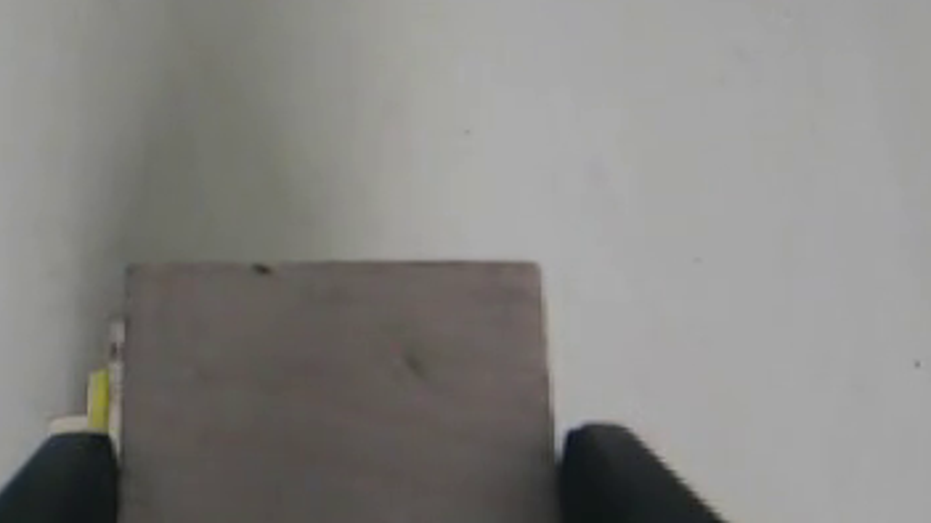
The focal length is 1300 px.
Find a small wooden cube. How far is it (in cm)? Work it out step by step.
Position in the image: (340, 439)
Opposite edges: (122, 488), (552, 481)
Span in pixels = sqrt((552 - 122)^2 + (488 - 481)^2) = 430 px
True span: about 3.7 cm
Distance from the camera = focal length * true span / span in pixels = 1300 * 3.7 / 430 = 11.2 cm
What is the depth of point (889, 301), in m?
0.41
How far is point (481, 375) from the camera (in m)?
0.12
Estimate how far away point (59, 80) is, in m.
0.40
